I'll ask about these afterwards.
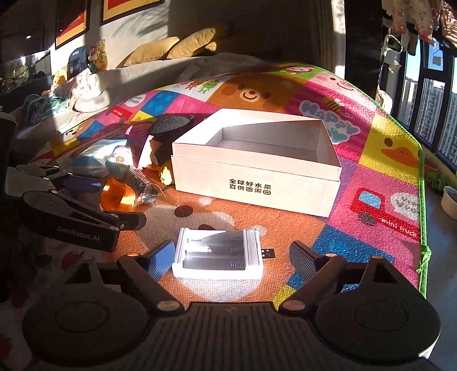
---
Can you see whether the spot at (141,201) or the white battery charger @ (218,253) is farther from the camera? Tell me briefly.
The farther one is the spot at (141,201).
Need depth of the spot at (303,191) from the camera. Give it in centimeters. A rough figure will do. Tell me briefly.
Depth: 23 cm.
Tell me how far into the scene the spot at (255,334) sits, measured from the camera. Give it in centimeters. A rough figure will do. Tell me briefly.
Roughly 4 cm from the viewpoint.
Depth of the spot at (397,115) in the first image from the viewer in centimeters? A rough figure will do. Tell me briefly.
About 250 cm.
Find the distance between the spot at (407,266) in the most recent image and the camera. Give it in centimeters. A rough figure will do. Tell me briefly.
Approximately 17 cm.
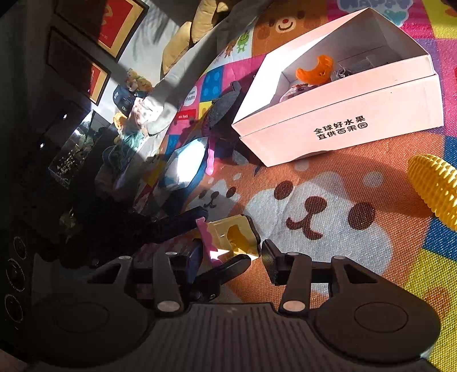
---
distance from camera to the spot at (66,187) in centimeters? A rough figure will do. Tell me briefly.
About 220 cm from the camera.
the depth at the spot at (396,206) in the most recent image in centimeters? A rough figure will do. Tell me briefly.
Approximately 12 cm.
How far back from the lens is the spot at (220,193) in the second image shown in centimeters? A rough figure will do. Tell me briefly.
Close to 28 cm.
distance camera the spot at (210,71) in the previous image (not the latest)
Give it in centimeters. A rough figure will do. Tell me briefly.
I'd say 87 cm.
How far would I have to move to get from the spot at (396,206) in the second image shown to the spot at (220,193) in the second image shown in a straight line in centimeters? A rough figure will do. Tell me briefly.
Around 21 cm.
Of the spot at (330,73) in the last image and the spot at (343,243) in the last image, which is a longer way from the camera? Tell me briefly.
The spot at (330,73) in the last image is further away.
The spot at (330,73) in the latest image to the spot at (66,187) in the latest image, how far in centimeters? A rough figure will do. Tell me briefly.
303 cm or so.
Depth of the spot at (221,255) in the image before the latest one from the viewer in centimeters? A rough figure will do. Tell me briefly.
18 cm from the camera.
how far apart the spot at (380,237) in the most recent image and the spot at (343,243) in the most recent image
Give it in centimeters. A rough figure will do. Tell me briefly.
I get 3 cm.
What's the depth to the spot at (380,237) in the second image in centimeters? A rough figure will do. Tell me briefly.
Around 12 cm.
